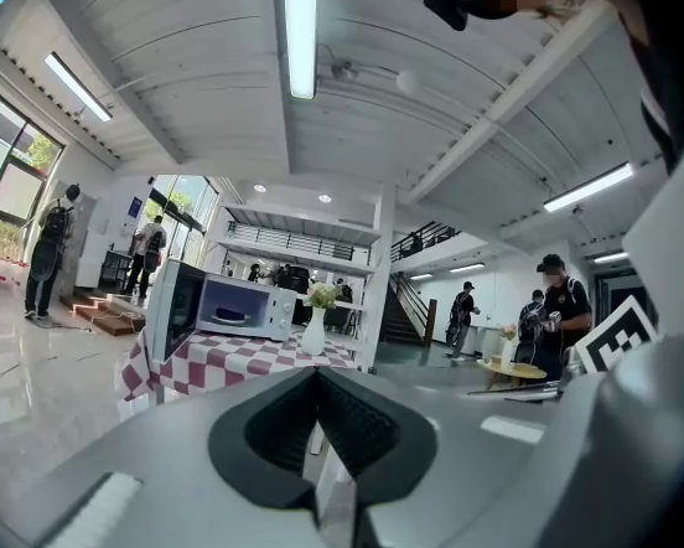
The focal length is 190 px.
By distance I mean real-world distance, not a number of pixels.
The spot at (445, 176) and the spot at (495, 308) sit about 3.60 m from each other.
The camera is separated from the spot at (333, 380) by 0.09 m.
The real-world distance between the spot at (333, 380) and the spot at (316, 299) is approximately 0.67 m.
